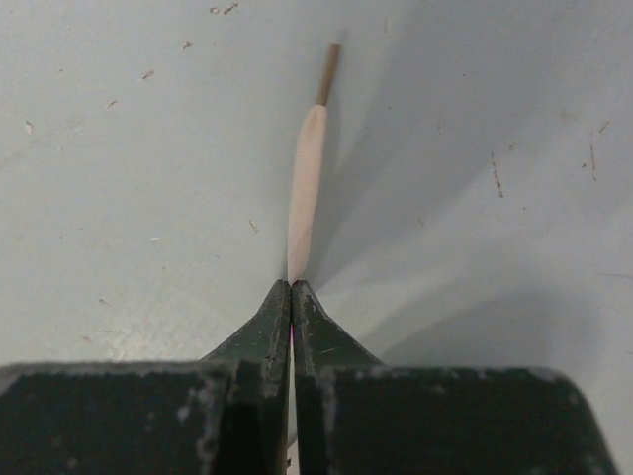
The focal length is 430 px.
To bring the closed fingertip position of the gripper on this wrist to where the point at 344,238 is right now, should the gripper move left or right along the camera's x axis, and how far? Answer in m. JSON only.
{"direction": "right", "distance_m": 0.019}

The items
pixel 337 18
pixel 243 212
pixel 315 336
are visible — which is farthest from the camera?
pixel 243 212

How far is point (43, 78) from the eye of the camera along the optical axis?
12.6 cm

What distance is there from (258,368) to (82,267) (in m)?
0.105

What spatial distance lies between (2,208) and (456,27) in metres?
0.158

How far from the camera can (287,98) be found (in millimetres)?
129

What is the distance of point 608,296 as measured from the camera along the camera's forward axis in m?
0.151

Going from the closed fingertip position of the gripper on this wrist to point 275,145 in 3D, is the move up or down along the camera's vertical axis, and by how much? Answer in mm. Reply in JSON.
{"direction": "up", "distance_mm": 47}

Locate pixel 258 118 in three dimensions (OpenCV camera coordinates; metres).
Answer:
(-0.018, -0.037, 0.131)

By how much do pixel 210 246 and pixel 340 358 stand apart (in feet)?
0.260

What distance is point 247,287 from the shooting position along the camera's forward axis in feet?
0.495

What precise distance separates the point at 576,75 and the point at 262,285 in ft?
0.381

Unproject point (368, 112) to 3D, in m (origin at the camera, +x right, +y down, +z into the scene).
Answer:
(0.015, -0.038, 0.130)

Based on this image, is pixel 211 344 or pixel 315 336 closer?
pixel 315 336

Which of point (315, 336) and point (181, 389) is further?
point (315, 336)

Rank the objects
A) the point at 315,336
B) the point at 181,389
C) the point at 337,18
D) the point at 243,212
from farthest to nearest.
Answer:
1. the point at 243,212
2. the point at 337,18
3. the point at 315,336
4. the point at 181,389

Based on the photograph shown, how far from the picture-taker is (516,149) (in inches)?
5.25

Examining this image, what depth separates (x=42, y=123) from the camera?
0.430ft

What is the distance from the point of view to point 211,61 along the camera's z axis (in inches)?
4.92

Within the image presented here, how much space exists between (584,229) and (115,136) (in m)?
0.154

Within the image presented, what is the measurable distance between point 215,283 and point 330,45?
3.42 inches

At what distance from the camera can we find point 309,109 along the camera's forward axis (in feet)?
0.425

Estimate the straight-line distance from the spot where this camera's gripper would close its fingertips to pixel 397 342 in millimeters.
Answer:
45

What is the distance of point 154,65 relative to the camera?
12.5cm

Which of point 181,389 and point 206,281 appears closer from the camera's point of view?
point 181,389

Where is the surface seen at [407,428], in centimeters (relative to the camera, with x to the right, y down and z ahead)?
(0.7, 1.4, 3.1)

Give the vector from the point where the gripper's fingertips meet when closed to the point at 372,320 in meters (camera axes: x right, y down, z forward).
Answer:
(0.029, 0.012, 0.006)
